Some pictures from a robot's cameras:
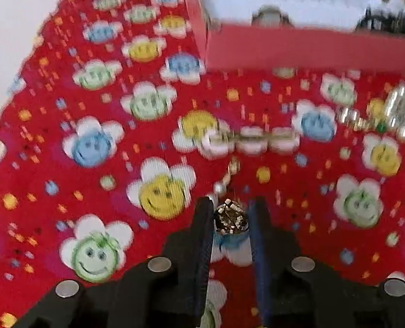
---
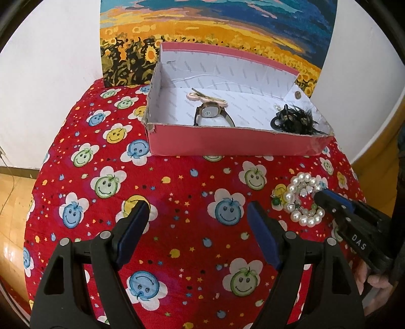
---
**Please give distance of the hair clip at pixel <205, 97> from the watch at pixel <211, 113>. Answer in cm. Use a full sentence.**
The vector from the hair clip at pixel <205, 97> to the watch at pixel <211, 113> has a length of 4.6 cm.

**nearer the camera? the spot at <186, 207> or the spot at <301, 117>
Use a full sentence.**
Of the spot at <186, 207> and the spot at <301, 117>, the lower depth value goes to the spot at <186, 207>.

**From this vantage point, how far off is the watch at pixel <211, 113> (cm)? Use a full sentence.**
Measured from the camera, the watch at pixel <211, 113> is 21.0 cm away.

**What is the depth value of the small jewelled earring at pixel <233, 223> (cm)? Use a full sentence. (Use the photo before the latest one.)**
The scene depth at the small jewelled earring at pixel <233, 223> is 14.4 cm.

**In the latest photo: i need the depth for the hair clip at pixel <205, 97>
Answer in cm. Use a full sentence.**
The range from the camera to the hair clip at pixel <205, 97> is 23.8 cm.

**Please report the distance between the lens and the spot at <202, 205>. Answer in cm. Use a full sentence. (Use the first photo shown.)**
The spot at <202, 205> appears at a camera distance of 11.2 cm.

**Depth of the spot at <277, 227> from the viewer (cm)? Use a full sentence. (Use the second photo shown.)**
The spot at <277, 227> appears at a camera distance of 7.8 cm.

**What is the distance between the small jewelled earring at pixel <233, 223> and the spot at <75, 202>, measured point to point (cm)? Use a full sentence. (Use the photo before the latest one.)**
The estimated distance from the spot at <75, 202> to the small jewelled earring at pixel <233, 223> is 9.5 cm.

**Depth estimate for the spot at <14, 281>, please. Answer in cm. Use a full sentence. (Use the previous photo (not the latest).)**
From where the picture was taken, the spot at <14, 281> is about 13.7 cm away.

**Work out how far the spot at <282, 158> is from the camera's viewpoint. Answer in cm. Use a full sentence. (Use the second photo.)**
Relative to the camera, the spot at <282, 158> sits at a depth of 19.8 cm.

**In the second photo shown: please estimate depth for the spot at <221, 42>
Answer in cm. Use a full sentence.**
The spot at <221, 42> is at a depth of 22.2 cm.

